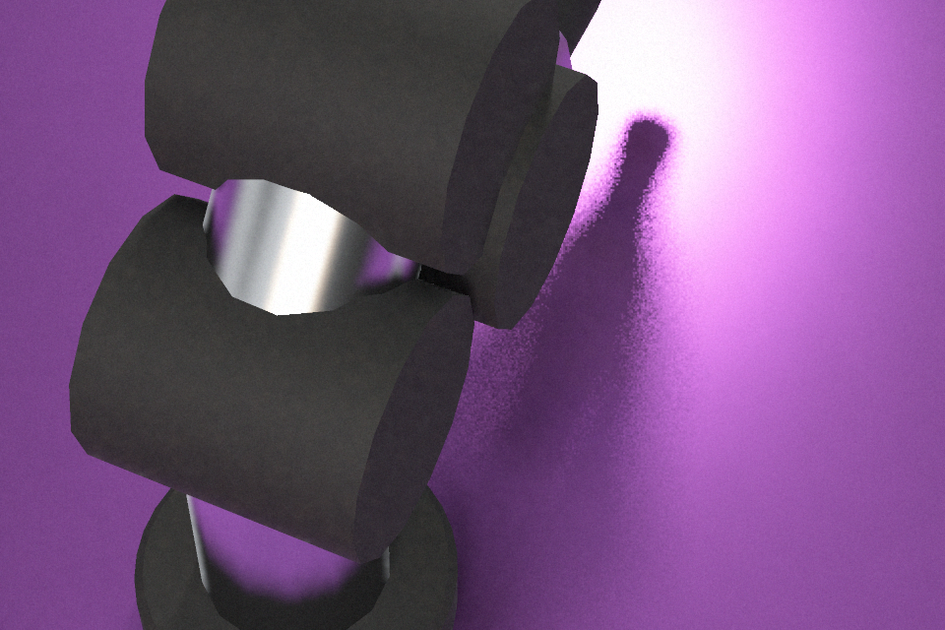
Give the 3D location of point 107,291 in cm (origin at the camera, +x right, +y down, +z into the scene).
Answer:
(-12.8, -0.8, 69.0)

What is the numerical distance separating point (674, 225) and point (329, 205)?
0.36 meters

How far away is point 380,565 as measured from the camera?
0.81m

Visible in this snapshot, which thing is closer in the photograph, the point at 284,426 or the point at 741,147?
the point at 284,426

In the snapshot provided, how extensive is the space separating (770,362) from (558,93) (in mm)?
269

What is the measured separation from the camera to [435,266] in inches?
26.68

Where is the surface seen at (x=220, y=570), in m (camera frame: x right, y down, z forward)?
(-0.101, 0.102, 0.781)

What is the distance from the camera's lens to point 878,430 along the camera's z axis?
36.29 inches

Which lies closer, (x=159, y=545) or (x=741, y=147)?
(x=159, y=545)

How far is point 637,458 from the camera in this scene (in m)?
0.91

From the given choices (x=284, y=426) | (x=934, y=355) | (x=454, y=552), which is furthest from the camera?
(x=934, y=355)

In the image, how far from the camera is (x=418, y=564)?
0.83 metres

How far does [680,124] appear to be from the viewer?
3.409 feet

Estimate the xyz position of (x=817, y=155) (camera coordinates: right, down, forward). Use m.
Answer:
(0.181, -0.084, 1.028)

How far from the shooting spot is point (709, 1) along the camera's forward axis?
109.7cm

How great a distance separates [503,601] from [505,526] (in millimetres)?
39

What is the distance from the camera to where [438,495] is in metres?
0.90

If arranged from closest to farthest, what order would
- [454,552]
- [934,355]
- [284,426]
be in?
[284,426] → [454,552] → [934,355]

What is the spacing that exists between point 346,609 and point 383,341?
0.17 metres

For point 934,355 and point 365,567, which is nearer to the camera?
point 365,567

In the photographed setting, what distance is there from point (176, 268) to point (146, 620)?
0.637ft

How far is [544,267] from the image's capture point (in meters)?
0.79

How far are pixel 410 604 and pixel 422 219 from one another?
22.7cm
